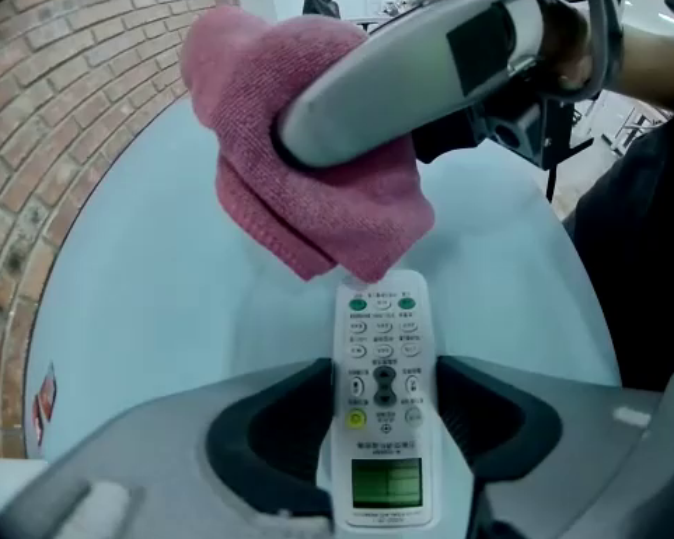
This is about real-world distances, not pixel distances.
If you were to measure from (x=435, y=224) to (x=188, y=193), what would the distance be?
25.8 cm

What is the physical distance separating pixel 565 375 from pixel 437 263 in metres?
0.111

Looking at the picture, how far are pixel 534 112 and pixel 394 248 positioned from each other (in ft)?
0.369

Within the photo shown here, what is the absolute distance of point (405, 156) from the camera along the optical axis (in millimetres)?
91

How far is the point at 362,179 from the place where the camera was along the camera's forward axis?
9.1 centimetres

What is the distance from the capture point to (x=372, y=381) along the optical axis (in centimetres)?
7.2

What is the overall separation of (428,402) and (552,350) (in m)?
0.099

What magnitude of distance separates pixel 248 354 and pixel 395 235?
0.111 metres

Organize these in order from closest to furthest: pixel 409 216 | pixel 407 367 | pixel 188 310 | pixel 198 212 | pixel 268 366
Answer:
pixel 407 367, pixel 409 216, pixel 268 366, pixel 188 310, pixel 198 212

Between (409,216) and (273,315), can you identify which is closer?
(409,216)

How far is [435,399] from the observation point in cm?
6.3

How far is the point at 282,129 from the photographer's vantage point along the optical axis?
2.73 inches

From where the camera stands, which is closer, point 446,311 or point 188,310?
point 446,311

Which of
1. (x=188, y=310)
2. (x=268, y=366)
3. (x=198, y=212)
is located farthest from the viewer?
(x=198, y=212)

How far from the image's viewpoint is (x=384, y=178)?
92 millimetres

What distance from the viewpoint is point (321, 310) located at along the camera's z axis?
128 mm

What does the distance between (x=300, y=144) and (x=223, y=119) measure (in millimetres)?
31

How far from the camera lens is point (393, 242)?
0.101 metres

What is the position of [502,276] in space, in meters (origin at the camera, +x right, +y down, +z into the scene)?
(0.106, 0.006, 0.111)

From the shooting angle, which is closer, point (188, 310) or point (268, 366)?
point (268, 366)

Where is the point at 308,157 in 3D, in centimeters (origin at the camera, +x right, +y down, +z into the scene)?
(-1.2, -4.3, 7.6)

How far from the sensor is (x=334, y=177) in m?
0.088

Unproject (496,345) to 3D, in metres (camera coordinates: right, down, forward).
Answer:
(0.089, 0.046, 0.096)
